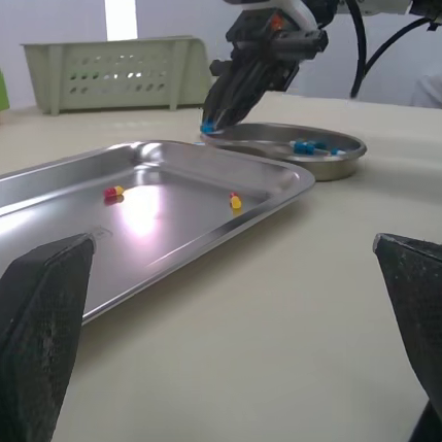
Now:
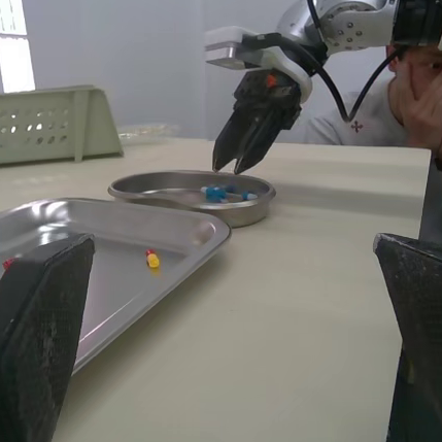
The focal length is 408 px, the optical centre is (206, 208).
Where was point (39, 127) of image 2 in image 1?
[139, 74]
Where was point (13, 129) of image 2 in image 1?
[116, 75]
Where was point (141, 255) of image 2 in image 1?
[225, 196]
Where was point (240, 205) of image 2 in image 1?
[327, 159]
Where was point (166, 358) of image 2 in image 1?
[239, 285]
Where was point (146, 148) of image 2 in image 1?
hidden
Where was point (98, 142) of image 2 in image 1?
[193, 92]
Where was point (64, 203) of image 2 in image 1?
[159, 145]
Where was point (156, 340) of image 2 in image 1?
[231, 270]
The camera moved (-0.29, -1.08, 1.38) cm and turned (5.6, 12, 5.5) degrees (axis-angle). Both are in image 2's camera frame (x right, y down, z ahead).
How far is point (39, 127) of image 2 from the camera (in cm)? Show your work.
Same point in image 1: (139, 74)
Lens distortion: small
With the camera's turn undone = (139, 74) rotated by (-5.6, -12, -5.5) degrees = (39, 122)
Shift in y = 122 - 127 = -5 px, too small to triangulate
Depth ≈ 66.8 cm
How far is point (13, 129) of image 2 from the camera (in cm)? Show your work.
Same point in image 1: (116, 75)
Lens distortion: small
With the camera's turn undone = (116, 75) rotated by (-5.6, -12, -5.5) degrees = (13, 124)
Shift in y = 124 - 129 = -5 px, too small to triangulate
Depth ≈ 66.1 cm
